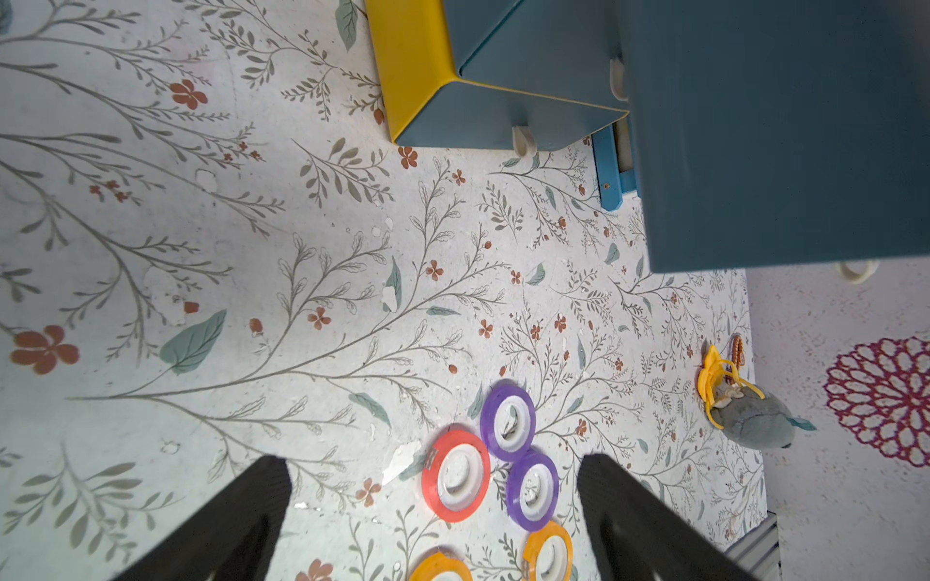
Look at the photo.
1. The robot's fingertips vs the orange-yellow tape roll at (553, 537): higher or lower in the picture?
In the picture, the robot's fingertips appear higher than the orange-yellow tape roll at (553, 537).
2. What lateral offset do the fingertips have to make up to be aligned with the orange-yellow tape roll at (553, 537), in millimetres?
To line the gripper up with the orange-yellow tape roll at (553, 537), it needs to move 93 millimetres right.
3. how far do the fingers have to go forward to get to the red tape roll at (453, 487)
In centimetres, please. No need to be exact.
The fingertips would draw level with the red tape roll at (453, 487) after a forward move of 8 centimetres.
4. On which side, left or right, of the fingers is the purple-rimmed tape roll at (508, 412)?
For alignment with the purple-rimmed tape roll at (508, 412), the direction of travel is right.
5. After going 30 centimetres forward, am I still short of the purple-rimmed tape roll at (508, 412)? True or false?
false
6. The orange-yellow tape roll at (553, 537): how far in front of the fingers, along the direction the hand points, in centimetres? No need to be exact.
The approach-axis offset between the TCP and the orange-yellow tape roll at (553, 537) is 9 centimetres.
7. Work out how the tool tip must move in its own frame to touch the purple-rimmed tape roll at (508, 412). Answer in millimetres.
The fingertips will meet the purple-rimmed tape roll at (508, 412) after a gripper-frame move of 53 millimetres right, 114 millimetres down and 128 millimetres forward.
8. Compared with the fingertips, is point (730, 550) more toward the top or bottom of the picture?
Point (730, 550) is nearer the bottom of the picture than the fingertips.
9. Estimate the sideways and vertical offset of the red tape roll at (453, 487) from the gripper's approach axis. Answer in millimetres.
To line the gripper up with the red tape roll at (453, 487) in its own frame, it should move 8 millimetres right and 130 millimetres down.
